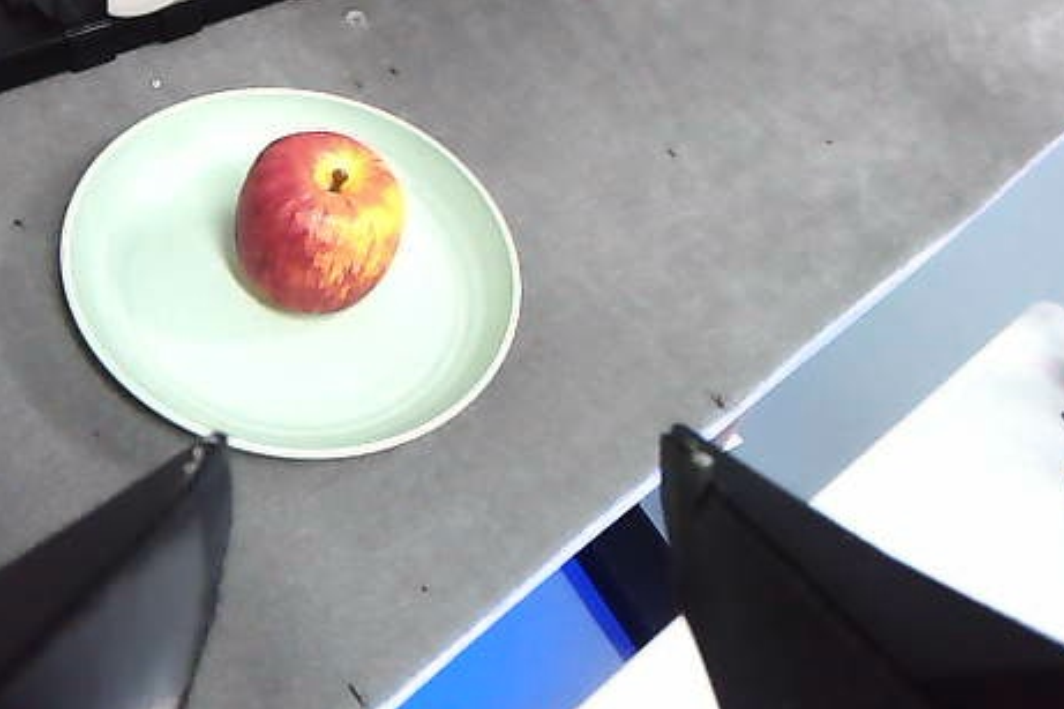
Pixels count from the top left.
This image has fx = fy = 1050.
From the image, the width of the apple near [319, 222] is estimated at 0.07 m.
The depth of the apple near [319, 222] is 0.42 m.
